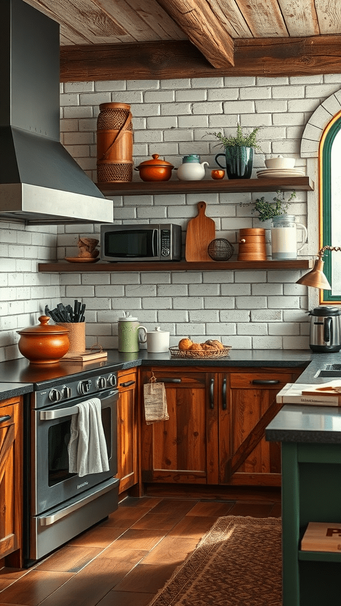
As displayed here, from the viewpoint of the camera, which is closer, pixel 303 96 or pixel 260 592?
pixel 260 592

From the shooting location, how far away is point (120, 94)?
5.34m

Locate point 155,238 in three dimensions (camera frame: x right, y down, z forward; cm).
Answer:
(-10, -43, 495)

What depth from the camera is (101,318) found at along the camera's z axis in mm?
5430

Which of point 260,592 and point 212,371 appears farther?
point 212,371

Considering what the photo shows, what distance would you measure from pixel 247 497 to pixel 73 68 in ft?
10.5

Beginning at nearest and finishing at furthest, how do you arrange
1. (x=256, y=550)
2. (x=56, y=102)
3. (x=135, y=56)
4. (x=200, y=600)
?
(x=200, y=600), (x=256, y=550), (x=56, y=102), (x=135, y=56)

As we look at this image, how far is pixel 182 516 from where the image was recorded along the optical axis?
14.4ft

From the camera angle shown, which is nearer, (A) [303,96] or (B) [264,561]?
(B) [264,561]

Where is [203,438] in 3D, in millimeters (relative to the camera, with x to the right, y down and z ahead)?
(206, 851, 4656)

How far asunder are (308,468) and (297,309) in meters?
2.79

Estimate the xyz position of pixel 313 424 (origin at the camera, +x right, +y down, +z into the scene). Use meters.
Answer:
(0.45, 0.38, 2.35)

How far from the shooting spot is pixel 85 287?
5461 millimetres

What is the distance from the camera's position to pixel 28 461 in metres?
3.51

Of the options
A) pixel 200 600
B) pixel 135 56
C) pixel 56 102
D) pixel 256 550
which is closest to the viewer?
pixel 200 600

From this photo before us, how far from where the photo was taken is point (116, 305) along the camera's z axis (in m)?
5.40

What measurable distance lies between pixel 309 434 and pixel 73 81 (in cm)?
388

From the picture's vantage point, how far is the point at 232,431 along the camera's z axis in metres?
4.61

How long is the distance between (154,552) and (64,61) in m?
3.44

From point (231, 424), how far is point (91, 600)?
5.63ft

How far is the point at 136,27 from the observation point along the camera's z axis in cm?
482

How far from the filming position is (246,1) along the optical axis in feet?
13.9

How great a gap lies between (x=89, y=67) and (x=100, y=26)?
55cm
